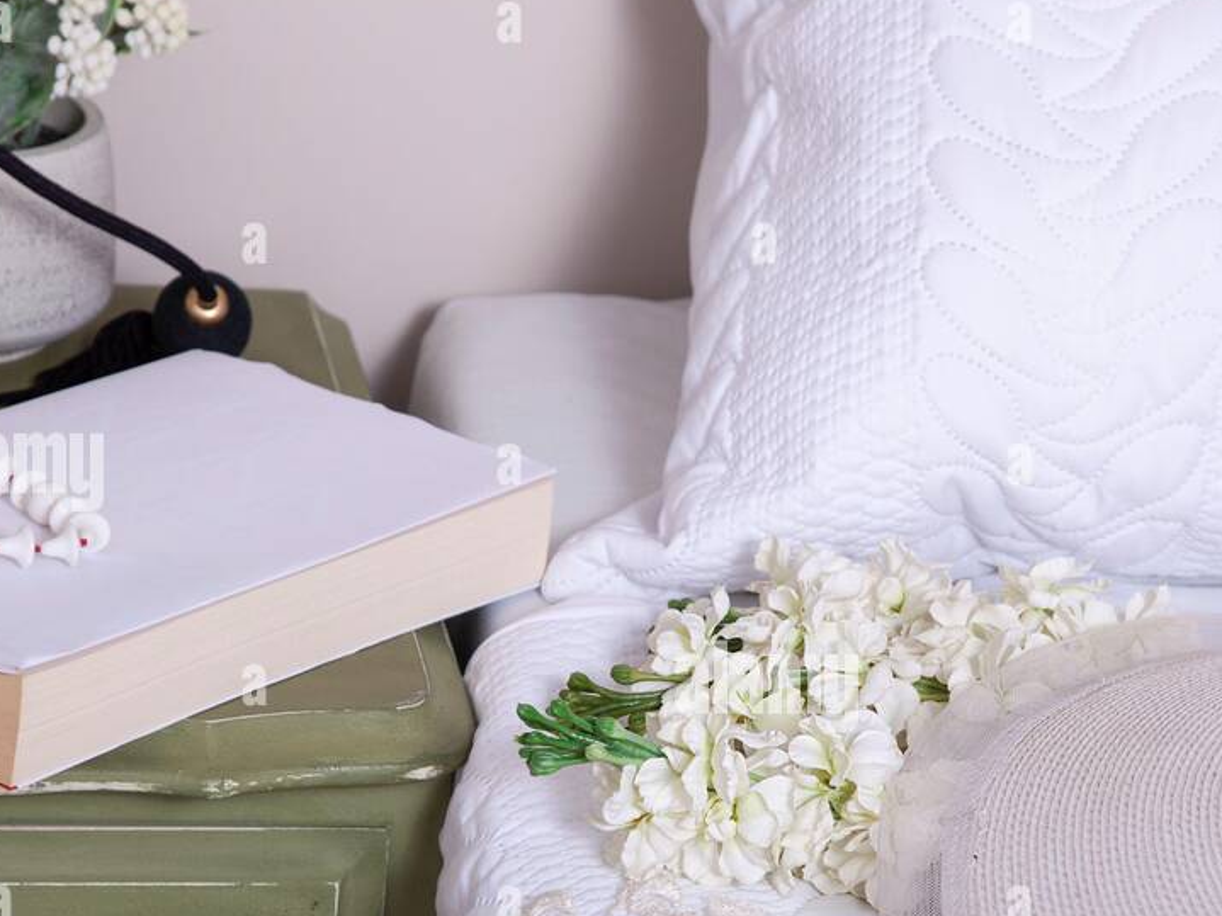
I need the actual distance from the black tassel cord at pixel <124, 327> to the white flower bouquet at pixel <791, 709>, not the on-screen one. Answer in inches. 17.7 inches
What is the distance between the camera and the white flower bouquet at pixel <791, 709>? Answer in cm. 113.9 centimeters
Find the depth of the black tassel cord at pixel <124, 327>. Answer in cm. 140.3 centimeters
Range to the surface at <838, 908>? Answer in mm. 1134 millimeters
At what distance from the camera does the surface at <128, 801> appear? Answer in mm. 1217 millimeters
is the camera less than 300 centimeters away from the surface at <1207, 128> yep
